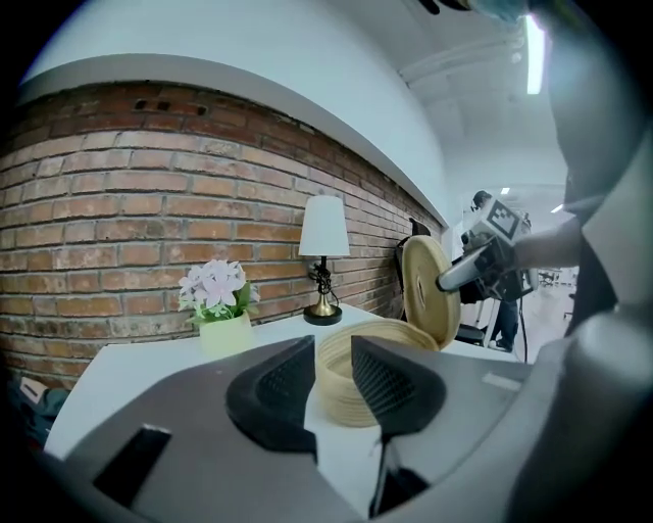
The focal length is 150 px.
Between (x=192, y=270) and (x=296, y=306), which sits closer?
(x=192, y=270)

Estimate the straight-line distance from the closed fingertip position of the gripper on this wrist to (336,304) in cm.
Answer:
57.5

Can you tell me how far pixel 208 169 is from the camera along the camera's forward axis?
31.5 cm

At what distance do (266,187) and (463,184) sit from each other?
3121 millimetres

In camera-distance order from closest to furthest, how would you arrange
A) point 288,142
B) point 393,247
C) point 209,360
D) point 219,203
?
point 209,360 → point 219,203 → point 288,142 → point 393,247

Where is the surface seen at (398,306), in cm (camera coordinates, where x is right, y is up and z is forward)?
(55.5, -36.5, 113.4)

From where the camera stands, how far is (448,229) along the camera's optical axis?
7.156 ft

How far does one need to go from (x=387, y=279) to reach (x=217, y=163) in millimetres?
1012

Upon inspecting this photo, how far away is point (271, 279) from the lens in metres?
0.47

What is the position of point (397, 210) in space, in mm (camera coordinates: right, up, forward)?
(494, 358, 1021)

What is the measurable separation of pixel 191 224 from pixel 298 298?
1.310 feet

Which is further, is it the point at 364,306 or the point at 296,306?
the point at 364,306

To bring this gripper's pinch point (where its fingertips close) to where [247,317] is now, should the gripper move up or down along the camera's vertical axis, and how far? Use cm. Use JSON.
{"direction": "down", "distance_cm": 8.3}

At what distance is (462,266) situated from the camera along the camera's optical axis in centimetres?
17.6

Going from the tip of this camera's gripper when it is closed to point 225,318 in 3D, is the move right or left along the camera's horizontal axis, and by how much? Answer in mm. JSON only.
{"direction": "left", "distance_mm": 233}

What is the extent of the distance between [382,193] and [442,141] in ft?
9.39

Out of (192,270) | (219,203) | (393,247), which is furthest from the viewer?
(393,247)

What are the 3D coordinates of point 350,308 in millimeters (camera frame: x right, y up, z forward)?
(87, -189, 588)

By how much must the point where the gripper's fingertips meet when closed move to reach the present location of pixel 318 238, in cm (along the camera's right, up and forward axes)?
(-3.4, 11.5, 31.2)

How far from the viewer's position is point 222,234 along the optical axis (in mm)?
363

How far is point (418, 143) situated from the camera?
40.56 inches

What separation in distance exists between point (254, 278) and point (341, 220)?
31.3 centimetres

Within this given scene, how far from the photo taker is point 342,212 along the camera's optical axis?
0.46 metres

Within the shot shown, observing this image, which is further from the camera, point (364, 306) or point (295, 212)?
point (364, 306)

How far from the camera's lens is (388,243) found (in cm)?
94.7

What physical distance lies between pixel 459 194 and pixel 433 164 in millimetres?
1244

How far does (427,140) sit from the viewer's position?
1267mm
